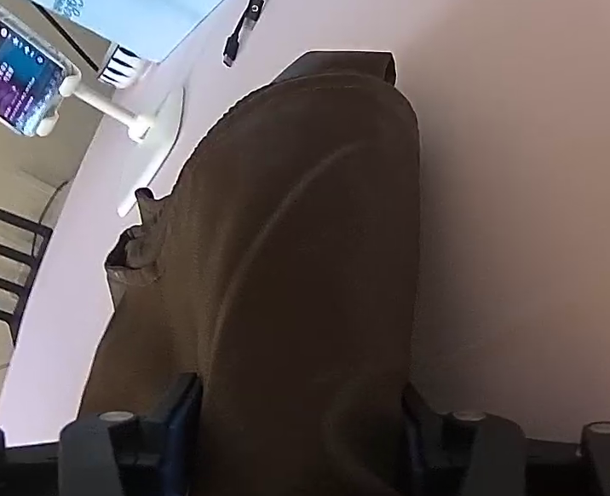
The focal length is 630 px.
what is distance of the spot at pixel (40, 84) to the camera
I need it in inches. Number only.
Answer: 18.2
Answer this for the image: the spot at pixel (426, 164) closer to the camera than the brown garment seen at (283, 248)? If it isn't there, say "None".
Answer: nope
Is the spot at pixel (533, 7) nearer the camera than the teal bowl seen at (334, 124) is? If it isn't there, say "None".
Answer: None
